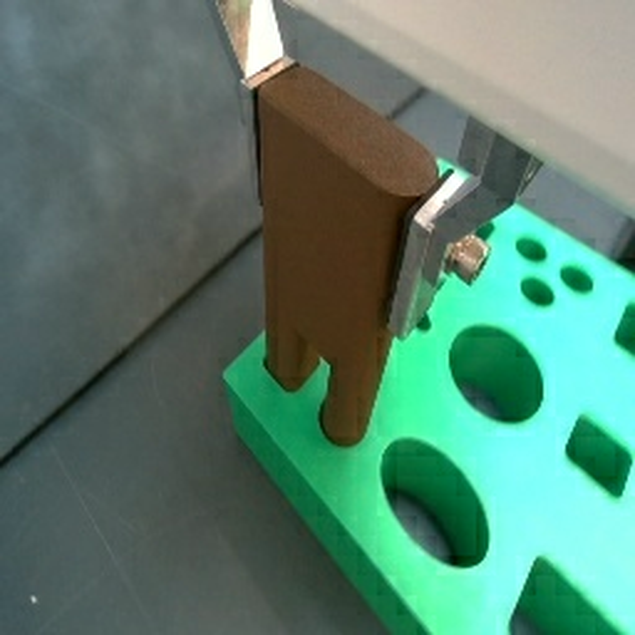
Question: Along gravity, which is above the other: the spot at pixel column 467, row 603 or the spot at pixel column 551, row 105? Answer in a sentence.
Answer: It's the spot at pixel column 551, row 105.

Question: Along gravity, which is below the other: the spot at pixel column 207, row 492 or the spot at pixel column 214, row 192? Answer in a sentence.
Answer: The spot at pixel column 207, row 492 is lower.

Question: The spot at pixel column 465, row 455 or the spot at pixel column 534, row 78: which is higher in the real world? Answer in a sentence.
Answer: The spot at pixel column 534, row 78 is higher.

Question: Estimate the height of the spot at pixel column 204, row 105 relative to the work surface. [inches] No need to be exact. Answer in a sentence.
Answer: Its height is 3 inches.

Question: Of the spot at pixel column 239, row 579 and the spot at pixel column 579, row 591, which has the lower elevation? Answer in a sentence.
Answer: The spot at pixel column 239, row 579 is lower.

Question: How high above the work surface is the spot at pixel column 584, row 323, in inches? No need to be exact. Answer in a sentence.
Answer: It's 2 inches up.

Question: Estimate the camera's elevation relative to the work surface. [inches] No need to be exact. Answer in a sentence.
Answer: The camera is at 9 inches.

